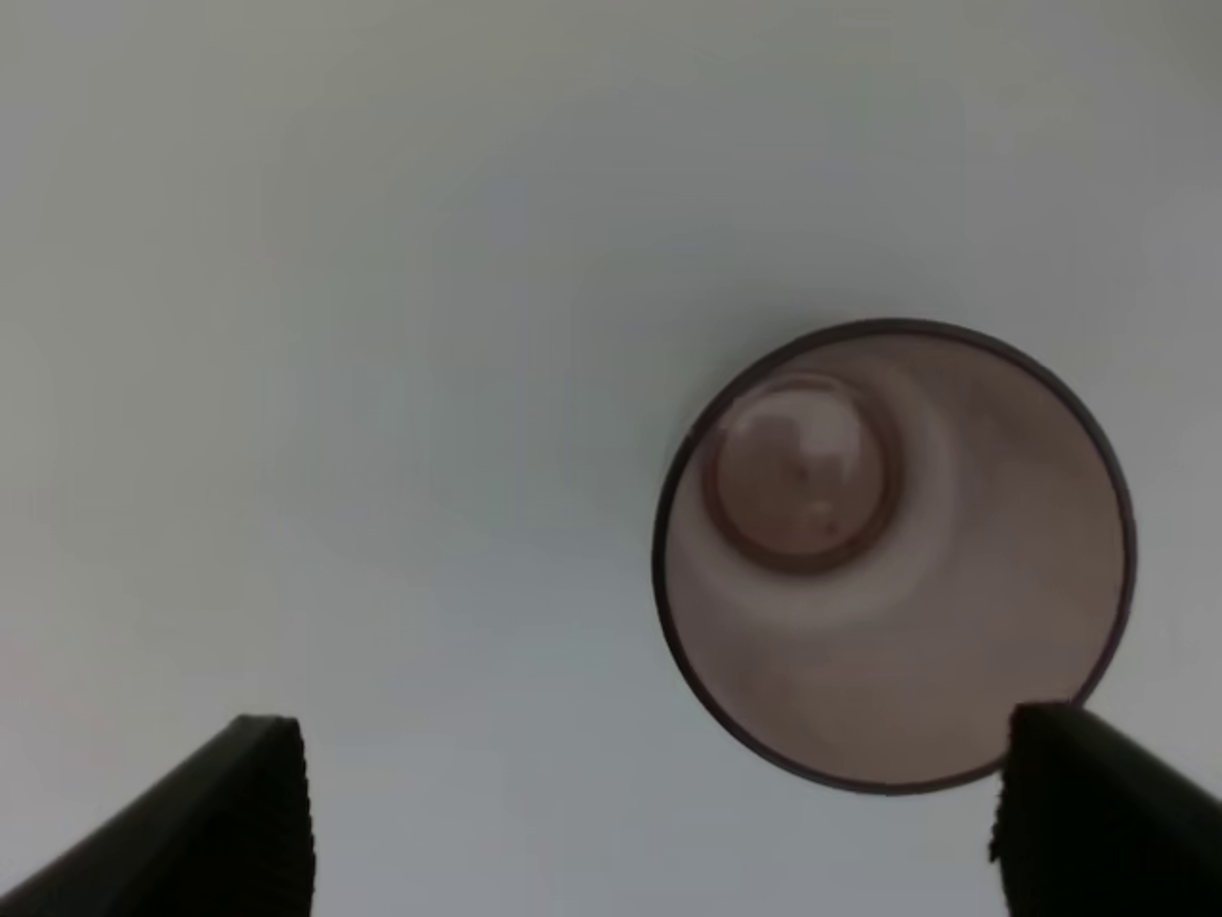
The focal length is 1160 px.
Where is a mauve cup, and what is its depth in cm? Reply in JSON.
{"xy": [898, 535], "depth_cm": 26.5}
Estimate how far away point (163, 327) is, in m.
0.265
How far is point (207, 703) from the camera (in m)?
0.274
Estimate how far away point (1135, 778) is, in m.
0.096
